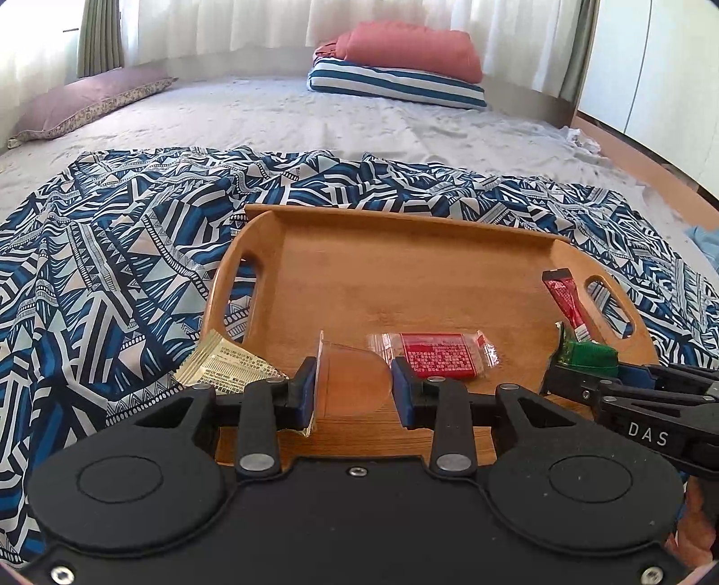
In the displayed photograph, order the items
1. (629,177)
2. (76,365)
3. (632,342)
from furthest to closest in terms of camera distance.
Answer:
(629,177) → (632,342) → (76,365)

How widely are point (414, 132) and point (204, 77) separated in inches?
44.95

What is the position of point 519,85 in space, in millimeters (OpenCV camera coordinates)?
(795, -972, 1300)

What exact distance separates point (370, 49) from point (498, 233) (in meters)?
0.986

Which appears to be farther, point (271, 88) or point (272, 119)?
point (271, 88)

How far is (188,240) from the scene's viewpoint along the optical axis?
0.925ft

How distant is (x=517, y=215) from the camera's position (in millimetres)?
414

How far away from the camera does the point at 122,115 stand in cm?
75.3

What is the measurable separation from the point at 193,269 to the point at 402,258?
183 millimetres

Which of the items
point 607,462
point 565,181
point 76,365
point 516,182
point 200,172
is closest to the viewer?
point 607,462

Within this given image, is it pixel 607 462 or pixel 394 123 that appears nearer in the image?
pixel 607 462

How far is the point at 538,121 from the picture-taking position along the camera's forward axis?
4.172 feet

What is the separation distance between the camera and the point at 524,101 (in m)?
1.351

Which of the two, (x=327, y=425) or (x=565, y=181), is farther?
(x=565, y=181)

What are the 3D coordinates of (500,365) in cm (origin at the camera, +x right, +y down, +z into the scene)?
(10.4, 5.9, 22.3)

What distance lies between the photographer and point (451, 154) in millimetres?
615

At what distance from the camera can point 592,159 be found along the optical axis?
2.791ft

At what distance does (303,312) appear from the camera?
0.796 feet

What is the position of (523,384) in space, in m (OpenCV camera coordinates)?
(0.119, 0.072, 0.212)

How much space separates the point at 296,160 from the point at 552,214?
1.240ft

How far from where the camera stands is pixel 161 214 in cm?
29.2

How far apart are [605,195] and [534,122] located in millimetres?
823

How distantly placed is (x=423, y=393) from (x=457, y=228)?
0.875ft
